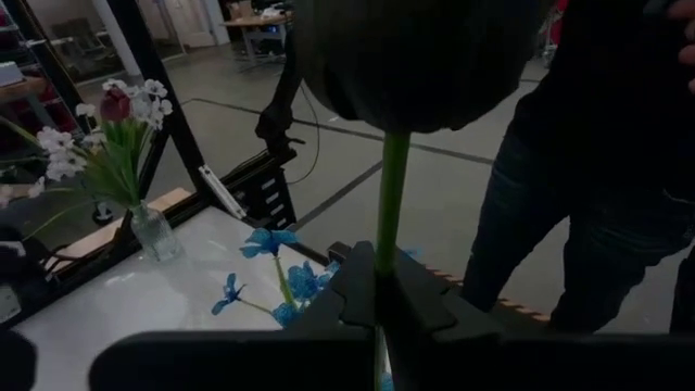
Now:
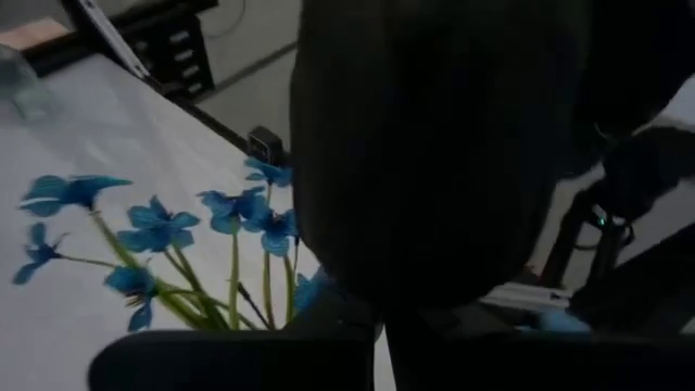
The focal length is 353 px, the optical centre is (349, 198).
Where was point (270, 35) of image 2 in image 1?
[341, 173]
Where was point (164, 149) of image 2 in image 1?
[259, 272]
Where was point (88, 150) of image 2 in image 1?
[201, 280]
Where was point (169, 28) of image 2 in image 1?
[262, 179]
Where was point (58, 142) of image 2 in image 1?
[180, 276]
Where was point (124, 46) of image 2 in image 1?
[229, 197]
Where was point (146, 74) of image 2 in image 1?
[243, 215]
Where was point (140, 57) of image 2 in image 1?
[240, 203]
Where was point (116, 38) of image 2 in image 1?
[224, 192]
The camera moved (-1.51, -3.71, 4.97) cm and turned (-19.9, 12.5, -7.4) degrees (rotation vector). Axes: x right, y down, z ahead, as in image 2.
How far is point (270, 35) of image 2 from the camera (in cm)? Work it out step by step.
In image 1: (341, 173)
Lens distortion: small
Corrected for the turn = (341, 173) rotated by (19.9, -12.5, 7.4) degrees = (270, 32)
Parallax in y = 32 - 35 = -3 px, too small to triangulate
Estimated depth ≈ 220.3 cm
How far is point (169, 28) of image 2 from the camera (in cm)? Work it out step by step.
In image 1: (262, 179)
Lens distortion: small
Corrected for the turn = (262, 179) rotated by (19.9, -12.5, 7.4) degrees = (173, 21)
Parallax in y = 21 - 28 = -7 px, too small to triangulate
Estimated depth ≈ 75.2 cm
